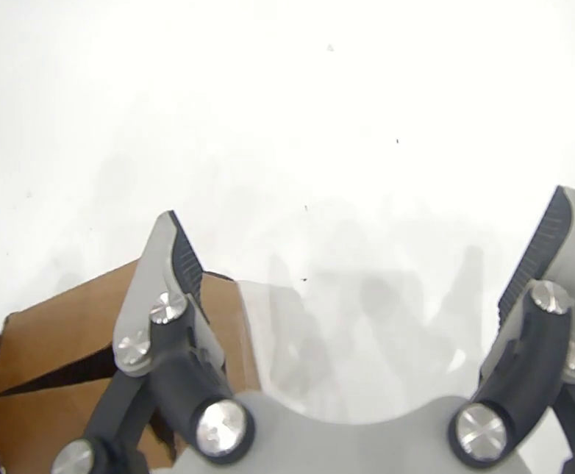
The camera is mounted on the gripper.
Between point 365,344 and point 96,17, which is further from where the shot was taken? Answer in a sentence.
Answer:
Of point 96,17 and point 365,344, the more distant from the viewpoint is point 96,17.
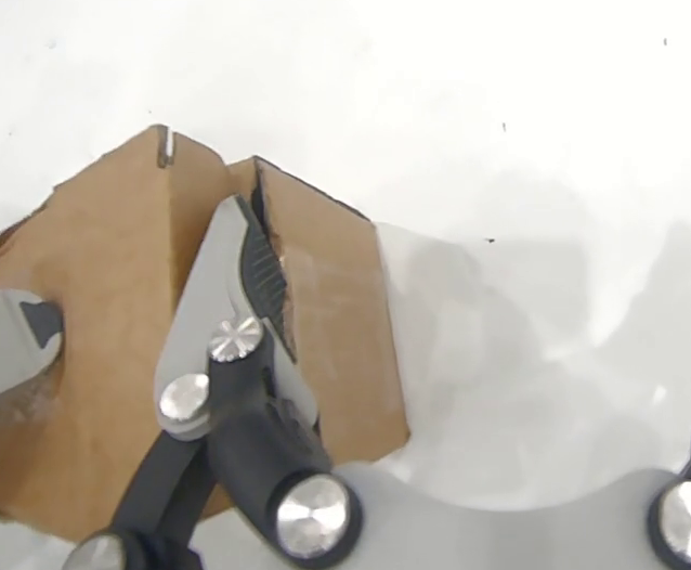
Between point 630,264 and point 86,15, which is further from where the shot was taken? Answer in a sentence.
Answer:
Of point 86,15 and point 630,264, the more distant from the viewpoint is point 86,15.
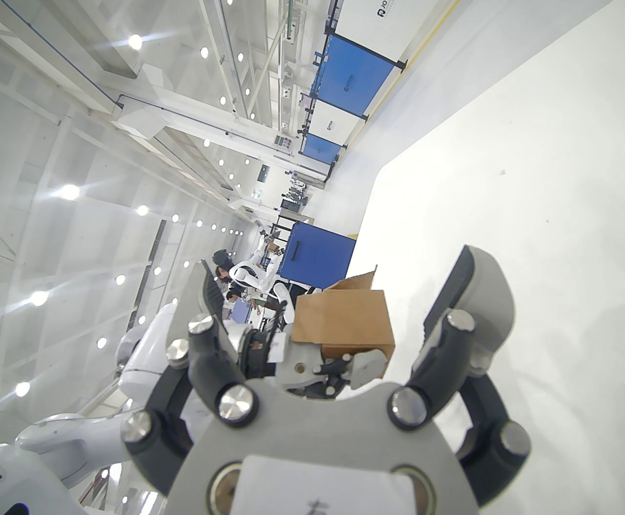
Between point 487,176 and point 120,189, which is further from where the shot was taken? Answer in a sentence.
Answer:
Of point 120,189 and point 487,176, the more distant from the viewpoint is point 120,189.
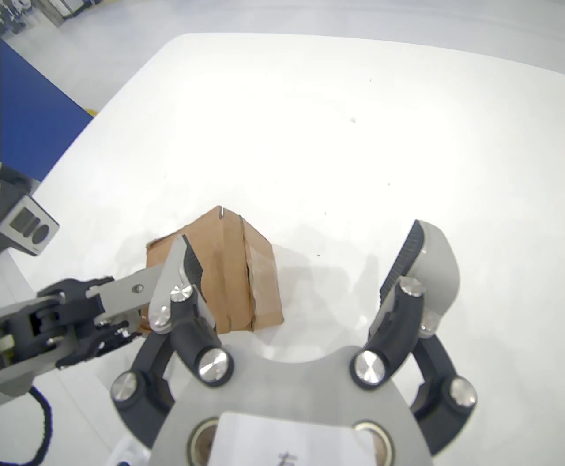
Between point 79,169 and point 344,122, which is further from where the shot was taken? Answer in a sentence.
Answer:
Of point 344,122 and point 79,169, the more distant from the viewpoint is point 79,169.
